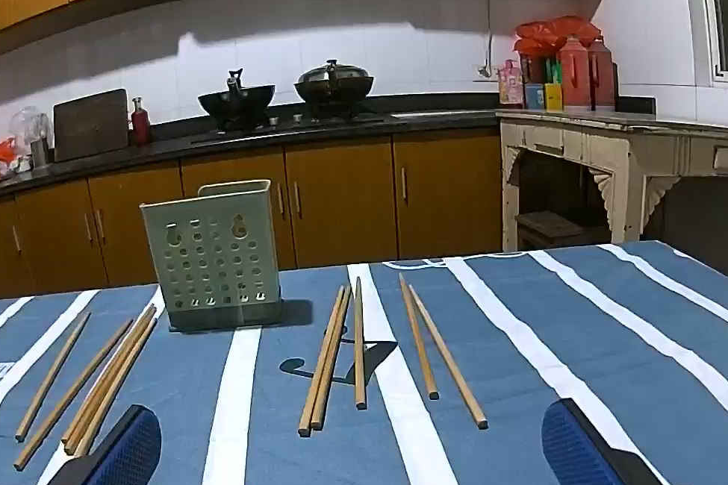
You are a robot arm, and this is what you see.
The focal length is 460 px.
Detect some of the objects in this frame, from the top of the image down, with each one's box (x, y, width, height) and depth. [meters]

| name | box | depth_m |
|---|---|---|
| red plastic bag | [515, 15, 85, 35] | 1.783 |
| red bottle | [587, 34, 29, 79] | 1.701 |
| red bottle | [559, 35, 32, 78] | 1.661 |
| wooden chopstick | [62, 308, 90, 146] | 0.302 |

